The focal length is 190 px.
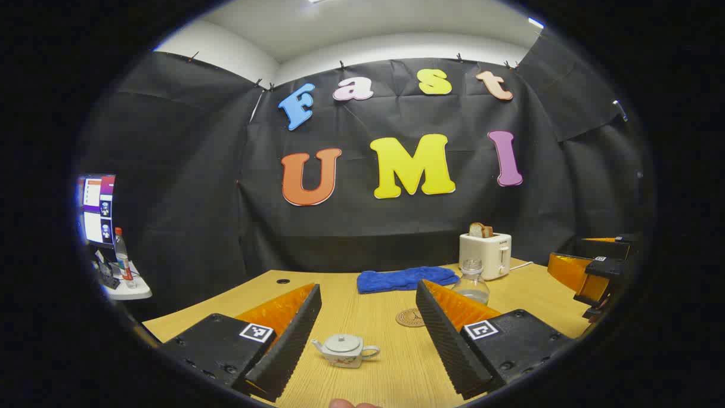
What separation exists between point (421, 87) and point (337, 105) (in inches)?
18.76

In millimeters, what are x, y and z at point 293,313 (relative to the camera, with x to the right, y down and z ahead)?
(-43, 77, 94)

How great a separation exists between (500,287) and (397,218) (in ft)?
1.576

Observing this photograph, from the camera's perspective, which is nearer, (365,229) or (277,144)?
(365,229)

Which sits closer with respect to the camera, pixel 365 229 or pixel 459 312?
pixel 459 312

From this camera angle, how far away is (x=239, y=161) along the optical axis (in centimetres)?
89.8

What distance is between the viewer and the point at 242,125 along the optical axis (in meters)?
0.922

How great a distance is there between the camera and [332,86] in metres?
0.940

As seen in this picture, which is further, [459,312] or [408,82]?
[408,82]

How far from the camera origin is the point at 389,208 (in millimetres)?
753

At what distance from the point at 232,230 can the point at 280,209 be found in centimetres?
30.0

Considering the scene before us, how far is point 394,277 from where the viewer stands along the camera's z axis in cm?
59.1

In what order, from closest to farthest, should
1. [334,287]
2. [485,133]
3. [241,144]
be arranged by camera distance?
[334,287]
[485,133]
[241,144]

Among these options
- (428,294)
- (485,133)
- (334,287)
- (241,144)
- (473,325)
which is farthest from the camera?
(241,144)

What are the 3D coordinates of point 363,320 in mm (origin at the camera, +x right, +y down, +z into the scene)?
(0, 297, 354)

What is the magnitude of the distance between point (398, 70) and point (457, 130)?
58.5 cm

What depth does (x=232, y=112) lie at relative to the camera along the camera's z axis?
2.736 feet

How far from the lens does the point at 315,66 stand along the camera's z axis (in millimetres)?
1059

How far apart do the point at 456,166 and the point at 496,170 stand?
0.632ft

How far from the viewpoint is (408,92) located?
0.823 meters

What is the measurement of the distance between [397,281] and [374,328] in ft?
0.819

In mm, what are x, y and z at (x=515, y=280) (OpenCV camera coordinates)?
(485, 274, 412)

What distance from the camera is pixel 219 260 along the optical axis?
67.5 cm
